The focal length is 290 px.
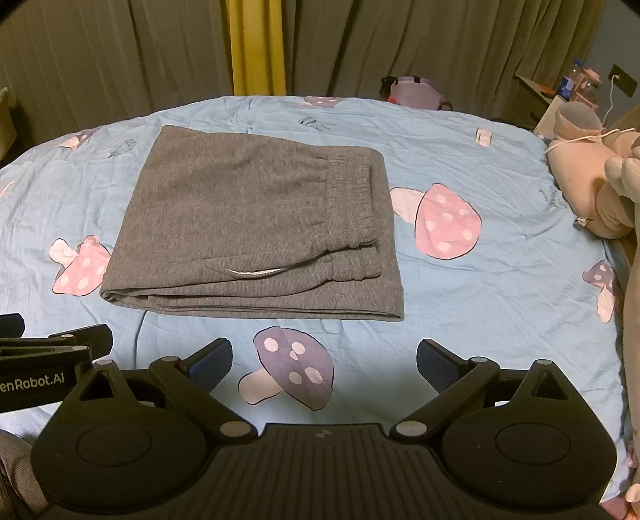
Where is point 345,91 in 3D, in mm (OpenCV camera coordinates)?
(98, -774, 1138)

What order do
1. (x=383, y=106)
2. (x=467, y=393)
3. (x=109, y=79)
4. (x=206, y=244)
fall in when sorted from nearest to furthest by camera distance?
(x=467, y=393) → (x=206, y=244) → (x=383, y=106) → (x=109, y=79)

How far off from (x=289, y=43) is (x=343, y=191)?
3.368ft

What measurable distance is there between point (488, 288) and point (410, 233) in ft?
0.407

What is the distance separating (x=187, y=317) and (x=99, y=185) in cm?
32.4

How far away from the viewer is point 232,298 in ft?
0.938

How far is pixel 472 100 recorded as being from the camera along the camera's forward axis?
3.593 feet

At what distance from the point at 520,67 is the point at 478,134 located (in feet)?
3.033

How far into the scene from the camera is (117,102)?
1.011m

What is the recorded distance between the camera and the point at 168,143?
1.116 ft

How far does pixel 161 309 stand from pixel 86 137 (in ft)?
1.859

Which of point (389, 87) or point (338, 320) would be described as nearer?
point (338, 320)

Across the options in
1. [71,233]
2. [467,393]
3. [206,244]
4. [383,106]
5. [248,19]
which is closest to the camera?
[467,393]

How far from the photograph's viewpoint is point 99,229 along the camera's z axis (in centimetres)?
35.0

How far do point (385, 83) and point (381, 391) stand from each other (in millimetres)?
1205

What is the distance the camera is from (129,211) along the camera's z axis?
323mm

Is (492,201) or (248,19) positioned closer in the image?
(492,201)

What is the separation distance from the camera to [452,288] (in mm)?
334

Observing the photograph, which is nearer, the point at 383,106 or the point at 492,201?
the point at 492,201

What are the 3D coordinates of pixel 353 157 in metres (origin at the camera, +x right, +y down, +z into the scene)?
(0.035, -0.128, 0.328)

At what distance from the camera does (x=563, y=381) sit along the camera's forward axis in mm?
63

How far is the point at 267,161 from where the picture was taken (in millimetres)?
340

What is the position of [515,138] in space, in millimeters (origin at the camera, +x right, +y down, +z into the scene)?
(426, -288, 513)
